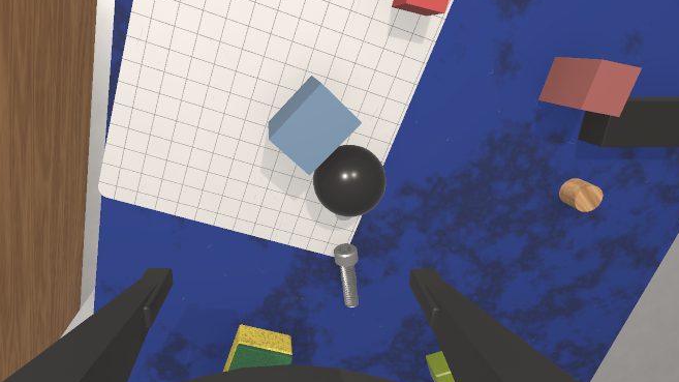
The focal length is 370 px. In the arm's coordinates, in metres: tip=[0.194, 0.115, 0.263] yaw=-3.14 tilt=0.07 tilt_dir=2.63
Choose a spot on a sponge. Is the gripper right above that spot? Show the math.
Sponge: at (258, 349)
Where the gripper would land: (276, 137)
Error right in the picture ≈ -0.022 m
Error up in the picture ≈ -0.231 m
Picture right, in the arm's axes = (cos(yaw), sin(yaw)) = (cos(-3.14), sin(-3.14)) = (-1.000, -0.002)
Picture up, in the arm's axes = (-sin(yaw), cos(yaw)) = (0.002, -1.000)
Move = error right × picture right + error up × picture up = -0.022 × (-1.000, -0.002) + (-0.231) × (0.002, -1.000) = (0.022, 0.231) m
New position = tip + move = (0.194, 0.115) + (0.022, 0.231) = (0.216, 0.346) m
Length of the move = √(0.022² + 0.231²) = 0.232 m
Lined up (within 0.02 m)? 0.232 ≥ 0.02, so no
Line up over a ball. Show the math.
Ball: at (349, 181)
Where the gripper would land: (276, 137)
Error right in the picture ≈ 0.060 m
Error up in the picture ≈ -0.022 m
Picture right, in the arm's axes = (cos(yaw), sin(yaw)) = (cos(-3.14), sin(-3.14)) = (-1.000, -0.002)
Picture up, in the arm's axes = (-sin(yaw), cos(yaw)) = (0.002, -1.000)
Move = error right × picture right + error up × picture up = 0.060 × (-1.000, -0.002) + (-0.022) × (0.002, -1.000) = (-0.060, 0.022) m
New position = tip + move = (0.194, 0.115) + (-0.060, 0.022) = (0.134, 0.137) m
Length of the move = √((-0.060)² + 0.022²) = 0.064 m
Lined up already (within 0.02 m)? 0.064 ≥ 0.02, so no
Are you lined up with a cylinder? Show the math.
Cylinder: at (581, 195)
Where the gripper would land: (276, 137)
Error right in the picture ≈ 0.313 m
Error up in the picture ≈ -0.060 m
Picture right, in the arm's axes = (cos(yaw), sin(yaw)) = (cos(-3.14), sin(-3.14)) = (-1.000, -0.002)
Picture up, in the arm's axes = (-sin(yaw), cos(yaw)) = (0.002, -1.000)
Move = error right × picture right + error up × picture up = 0.313 × (-1.000, -0.002) + (-0.060) × (0.002, -1.000) = (-0.313, 0.059) m
New position = tip + move = (0.194, 0.115) + (-0.313, 0.059) = (-0.119, 0.174) m
Length of the move = √((-0.313)² + 0.059²) = 0.319 m
Lined up (within 0.02 m)? 0.319 ≥ 0.02, so no
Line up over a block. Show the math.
Block: at (311, 125)
Where the gripper would land: (276, 137)
Error right in the picture ≈ 0.026 m
Error up in the picture ≈ 0.027 m
Picture right, in the arm's axes = (cos(yaw), sin(yaw)) = (cos(-3.14), sin(-3.14)) = (-1.000, -0.002)
Picture up, in the arm's axes = (-sin(yaw), cos(yaw)) = (0.002, -1.000)
Move = error right × picture right + error up × picture up = 0.026 × (-1.000, -0.002) + 0.027 × (0.002, -1.000) = (-0.026, -0.027) m
New position = tip + move = (0.194, 0.115) + (-0.026, -0.027) = (0.168, 0.088) m
Length of the move = √((-0.026)² + (-0.027)²) = 0.037 m
Lined up already (within 0.02 m)? 0.037 ≥ 0.02, so no
